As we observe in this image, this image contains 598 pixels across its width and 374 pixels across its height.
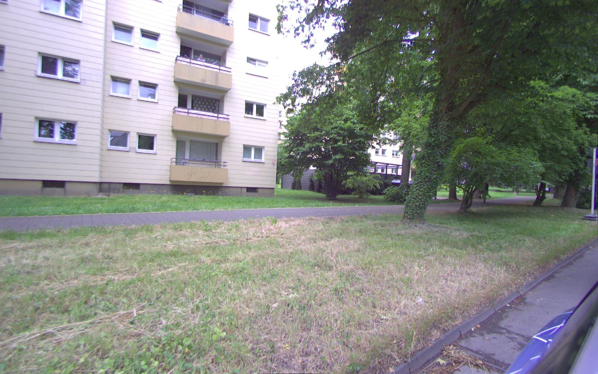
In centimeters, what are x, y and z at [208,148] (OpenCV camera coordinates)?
(-535, -209, 1907)

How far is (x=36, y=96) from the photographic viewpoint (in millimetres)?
12989

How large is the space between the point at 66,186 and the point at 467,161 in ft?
52.7

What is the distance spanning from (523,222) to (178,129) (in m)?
16.1

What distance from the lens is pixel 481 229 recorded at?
837 centimetres

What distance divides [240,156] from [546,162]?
14.7 meters

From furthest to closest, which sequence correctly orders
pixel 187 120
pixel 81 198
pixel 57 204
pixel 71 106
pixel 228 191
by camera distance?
pixel 228 191 > pixel 187 120 > pixel 71 106 > pixel 81 198 > pixel 57 204

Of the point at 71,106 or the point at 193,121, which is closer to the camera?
the point at 71,106

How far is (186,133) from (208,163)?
2.24 metres

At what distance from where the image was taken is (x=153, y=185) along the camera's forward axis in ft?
54.5

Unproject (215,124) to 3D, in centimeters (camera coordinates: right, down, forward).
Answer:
(-444, -321, 1740)

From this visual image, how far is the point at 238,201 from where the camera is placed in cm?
1424

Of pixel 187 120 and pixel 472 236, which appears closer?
pixel 472 236

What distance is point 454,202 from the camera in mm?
19668

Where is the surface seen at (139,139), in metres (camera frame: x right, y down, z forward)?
(-9.37, -2.57, 18.64)

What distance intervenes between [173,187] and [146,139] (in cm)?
399

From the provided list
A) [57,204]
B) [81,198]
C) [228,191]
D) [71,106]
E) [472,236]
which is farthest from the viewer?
[228,191]

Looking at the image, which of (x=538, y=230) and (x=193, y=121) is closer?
(x=538, y=230)

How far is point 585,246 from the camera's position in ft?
25.1

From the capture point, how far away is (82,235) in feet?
18.7

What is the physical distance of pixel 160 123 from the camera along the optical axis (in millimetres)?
16733

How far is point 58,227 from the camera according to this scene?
619 cm

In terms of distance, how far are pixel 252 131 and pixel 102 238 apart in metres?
14.4
